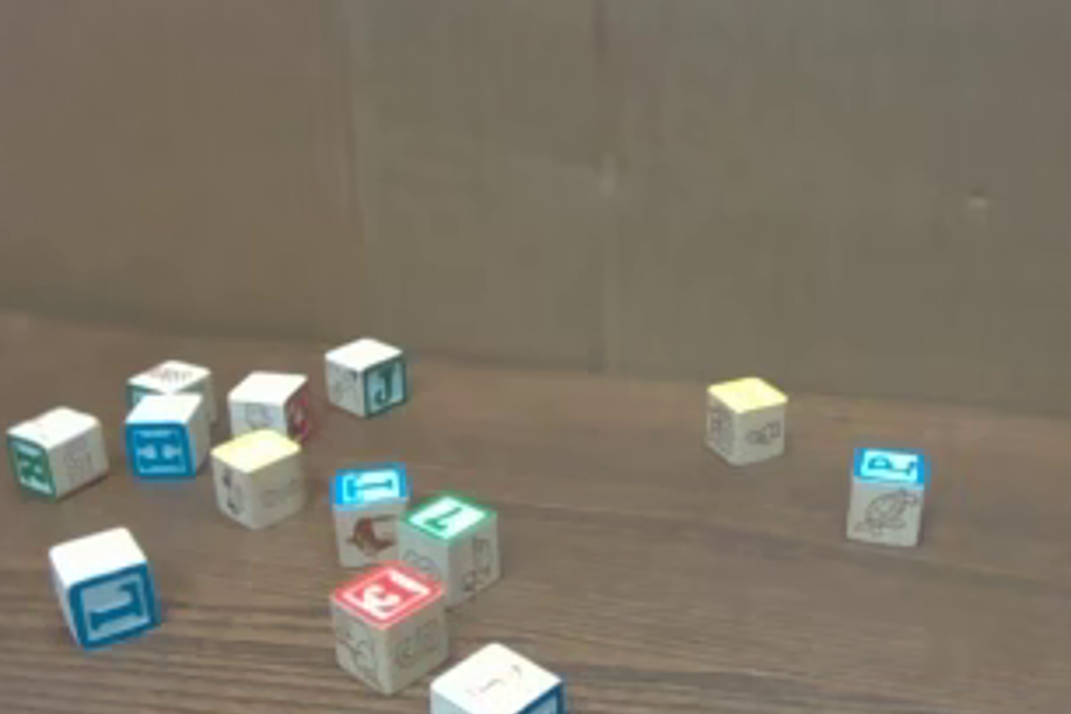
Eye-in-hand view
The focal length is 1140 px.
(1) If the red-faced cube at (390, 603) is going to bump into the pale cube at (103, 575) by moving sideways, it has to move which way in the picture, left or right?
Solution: left
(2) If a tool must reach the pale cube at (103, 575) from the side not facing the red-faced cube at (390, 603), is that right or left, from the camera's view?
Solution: left
